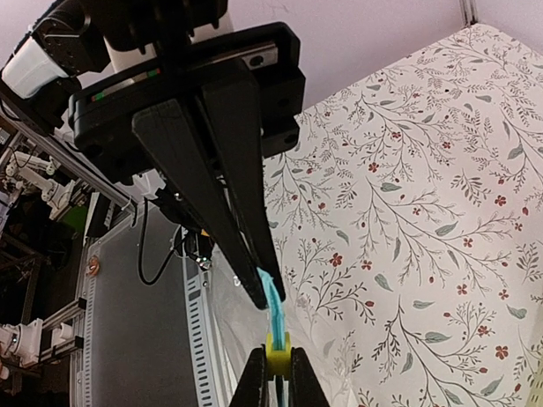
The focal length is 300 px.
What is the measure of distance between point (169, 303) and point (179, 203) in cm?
20.7

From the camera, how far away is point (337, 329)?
0.359 m

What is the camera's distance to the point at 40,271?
2.670 meters

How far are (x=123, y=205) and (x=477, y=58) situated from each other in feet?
3.030

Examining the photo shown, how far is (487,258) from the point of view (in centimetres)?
30.2

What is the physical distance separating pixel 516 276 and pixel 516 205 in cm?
9.9

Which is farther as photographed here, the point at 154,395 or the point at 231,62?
the point at 154,395

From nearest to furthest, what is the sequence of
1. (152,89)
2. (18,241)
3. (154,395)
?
1. (152,89)
2. (154,395)
3. (18,241)

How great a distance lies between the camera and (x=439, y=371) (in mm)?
267

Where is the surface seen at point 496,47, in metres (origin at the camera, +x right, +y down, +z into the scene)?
(0.473, -0.331, 0.450)

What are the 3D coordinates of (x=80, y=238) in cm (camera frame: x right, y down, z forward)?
(-203.5, 36.7, 275.3)

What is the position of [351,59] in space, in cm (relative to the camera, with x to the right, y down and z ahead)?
(18.0, -32.6, 61.2)

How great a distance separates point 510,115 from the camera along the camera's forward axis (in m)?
0.370

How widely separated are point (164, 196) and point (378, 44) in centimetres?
56.1

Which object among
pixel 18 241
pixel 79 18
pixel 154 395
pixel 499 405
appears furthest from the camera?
pixel 18 241

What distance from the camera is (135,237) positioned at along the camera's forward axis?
2.301 ft

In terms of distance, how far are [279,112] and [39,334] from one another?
103.4 cm

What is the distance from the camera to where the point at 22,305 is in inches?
93.14

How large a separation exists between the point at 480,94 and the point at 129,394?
0.858m

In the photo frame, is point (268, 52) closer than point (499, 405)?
Yes

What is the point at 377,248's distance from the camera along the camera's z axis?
1.278ft

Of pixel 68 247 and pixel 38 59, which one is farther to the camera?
pixel 68 247

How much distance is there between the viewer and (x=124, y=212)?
0.796 metres
